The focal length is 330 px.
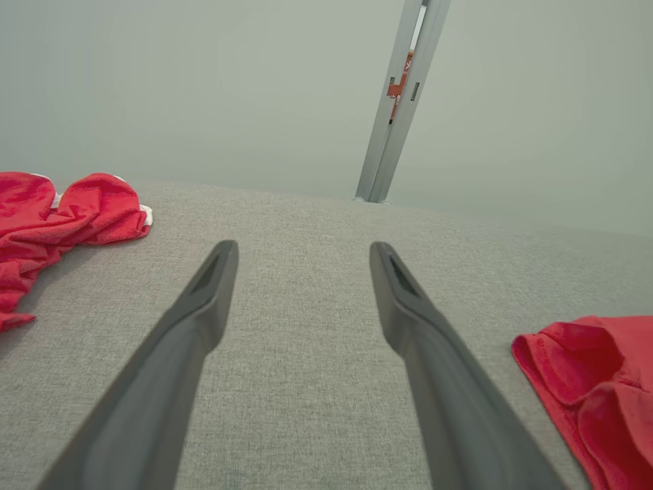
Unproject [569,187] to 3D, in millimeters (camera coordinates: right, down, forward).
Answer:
(582, -139, 842)

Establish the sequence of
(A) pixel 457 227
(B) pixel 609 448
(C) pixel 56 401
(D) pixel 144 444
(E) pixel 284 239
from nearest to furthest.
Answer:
(D) pixel 144 444
(C) pixel 56 401
(B) pixel 609 448
(E) pixel 284 239
(A) pixel 457 227

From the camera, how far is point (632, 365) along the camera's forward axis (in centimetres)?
21.6

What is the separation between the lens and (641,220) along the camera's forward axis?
36.48 inches

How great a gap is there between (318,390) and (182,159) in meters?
0.632

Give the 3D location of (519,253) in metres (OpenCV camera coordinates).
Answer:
(0.224, 0.010, 0.409)

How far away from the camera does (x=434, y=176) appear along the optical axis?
2.583 feet

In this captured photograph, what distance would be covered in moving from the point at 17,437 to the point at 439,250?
36.9cm

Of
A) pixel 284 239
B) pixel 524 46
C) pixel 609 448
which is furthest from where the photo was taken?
pixel 524 46

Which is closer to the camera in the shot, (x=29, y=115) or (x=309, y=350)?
(x=309, y=350)

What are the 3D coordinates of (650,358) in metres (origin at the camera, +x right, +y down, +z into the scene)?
(0.213, 0.075, 0.232)

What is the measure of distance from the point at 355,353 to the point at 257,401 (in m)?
0.075

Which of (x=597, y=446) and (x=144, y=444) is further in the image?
(x=597, y=446)

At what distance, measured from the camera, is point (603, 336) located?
23.5cm

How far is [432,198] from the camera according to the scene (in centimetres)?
81.8

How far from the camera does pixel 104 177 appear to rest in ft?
0.909

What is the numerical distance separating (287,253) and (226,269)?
0.222 metres

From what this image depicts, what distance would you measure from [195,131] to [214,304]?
67.7cm

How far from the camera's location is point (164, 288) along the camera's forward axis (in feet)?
0.809

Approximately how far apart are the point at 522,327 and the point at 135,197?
1.182 feet

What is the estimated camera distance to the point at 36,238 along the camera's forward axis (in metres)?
0.209

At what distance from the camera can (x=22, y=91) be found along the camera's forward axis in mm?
571

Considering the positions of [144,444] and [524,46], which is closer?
[144,444]
